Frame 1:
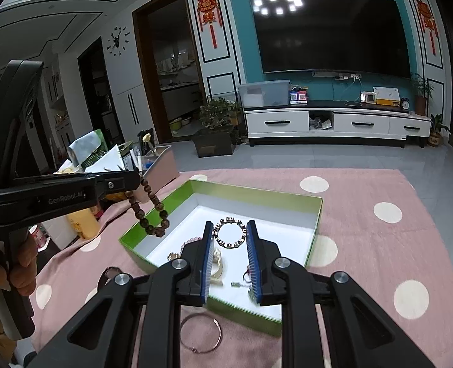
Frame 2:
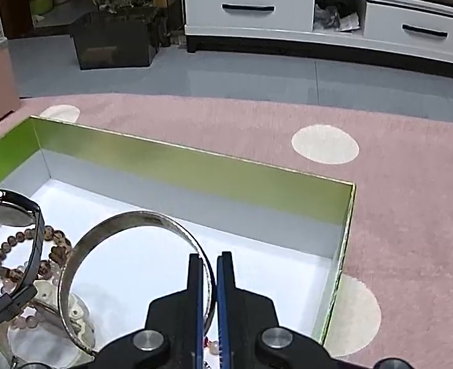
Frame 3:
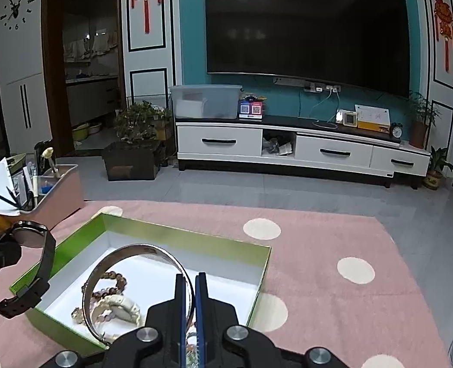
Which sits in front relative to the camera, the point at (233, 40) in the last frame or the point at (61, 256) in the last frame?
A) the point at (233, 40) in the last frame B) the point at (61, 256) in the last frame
B
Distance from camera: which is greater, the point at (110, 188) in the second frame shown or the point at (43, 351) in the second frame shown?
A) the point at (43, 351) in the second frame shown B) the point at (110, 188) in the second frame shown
B
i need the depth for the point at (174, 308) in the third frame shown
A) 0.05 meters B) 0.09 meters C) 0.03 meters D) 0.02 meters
B
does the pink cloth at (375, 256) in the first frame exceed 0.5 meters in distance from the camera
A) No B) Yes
A
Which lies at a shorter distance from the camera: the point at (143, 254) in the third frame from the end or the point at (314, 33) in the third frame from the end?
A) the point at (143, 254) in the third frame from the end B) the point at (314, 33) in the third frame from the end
A
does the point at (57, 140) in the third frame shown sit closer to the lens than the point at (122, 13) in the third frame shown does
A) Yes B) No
B
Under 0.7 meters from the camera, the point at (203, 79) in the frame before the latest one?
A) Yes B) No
B
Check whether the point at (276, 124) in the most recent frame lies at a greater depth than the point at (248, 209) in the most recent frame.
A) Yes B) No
A
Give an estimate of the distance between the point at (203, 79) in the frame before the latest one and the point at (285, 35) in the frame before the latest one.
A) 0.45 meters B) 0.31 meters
A
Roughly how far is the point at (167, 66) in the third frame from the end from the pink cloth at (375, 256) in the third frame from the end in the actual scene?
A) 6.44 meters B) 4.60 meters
B
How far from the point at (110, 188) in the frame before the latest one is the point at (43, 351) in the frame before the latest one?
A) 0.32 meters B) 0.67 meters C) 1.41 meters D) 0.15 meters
D
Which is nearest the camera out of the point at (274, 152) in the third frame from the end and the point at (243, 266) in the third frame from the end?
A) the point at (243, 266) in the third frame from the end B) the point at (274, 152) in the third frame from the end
A
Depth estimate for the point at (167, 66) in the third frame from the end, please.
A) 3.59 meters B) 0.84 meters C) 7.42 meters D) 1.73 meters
A
